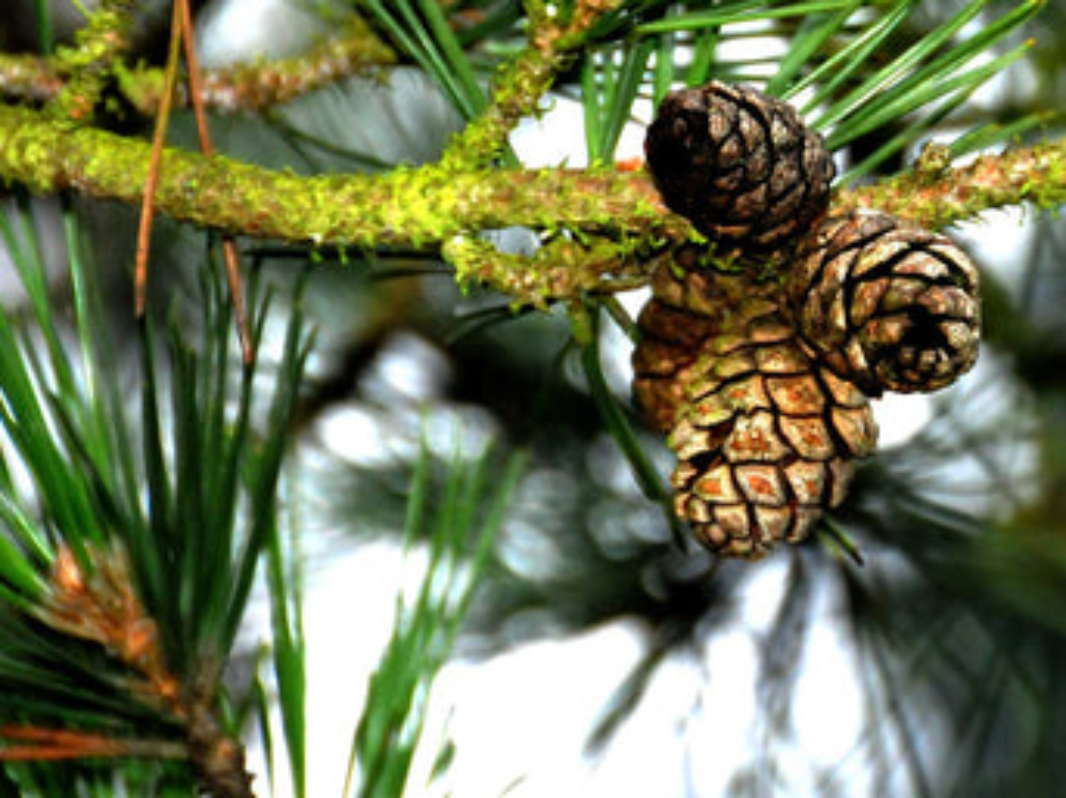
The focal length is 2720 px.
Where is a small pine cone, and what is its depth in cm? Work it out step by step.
Location: (762, 436)
Edge pixels: (744, 557), (781, 305)
Apparent size = sqrt((781 - 744)^2 + (557 - 305)^2) = 255 px
True size: about 4.4 cm
Depth = focal length * true size / apparent size = 2720 * 4.4 / 255 = 46.9 cm
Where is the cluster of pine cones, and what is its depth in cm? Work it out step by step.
Location: (778, 321)
Edge pixels: (766, 97), (790, 538)
Apparent size = sqrt((790 - 766)^2 + (538 - 97)^2) = 442 px
True size: about 7.6 cm
Depth = focal length * true size / apparent size = 2720 * 7.6 / 442 = 46.8 cm
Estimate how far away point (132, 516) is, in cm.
43.8
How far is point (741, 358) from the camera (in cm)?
47.5
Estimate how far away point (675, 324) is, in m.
0.497
